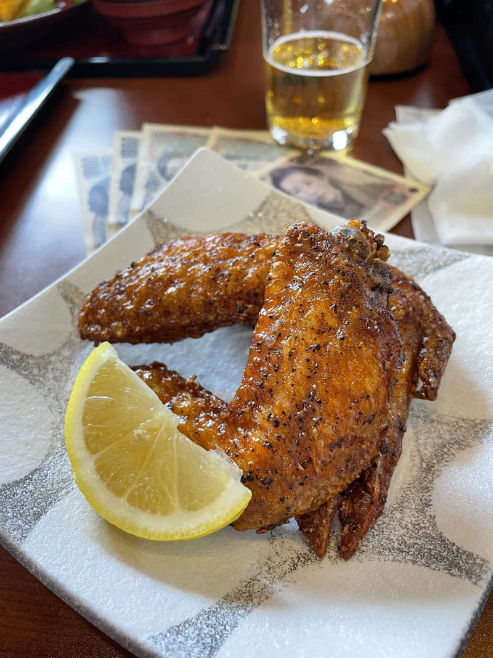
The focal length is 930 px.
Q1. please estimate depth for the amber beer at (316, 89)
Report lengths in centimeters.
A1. I'd say 47.7 centimeters.

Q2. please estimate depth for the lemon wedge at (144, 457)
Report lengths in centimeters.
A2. I'd say 30.7 centimeters.

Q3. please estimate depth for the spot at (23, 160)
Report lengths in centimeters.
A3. I'd say 53.0 centimeters.

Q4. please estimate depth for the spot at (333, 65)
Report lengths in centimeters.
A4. I'd say 47.9 centimeters.

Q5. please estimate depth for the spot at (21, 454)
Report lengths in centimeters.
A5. I'd say 33.2 centimeters.

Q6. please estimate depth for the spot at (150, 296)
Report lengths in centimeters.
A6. I'd say 35.4 centimeters.

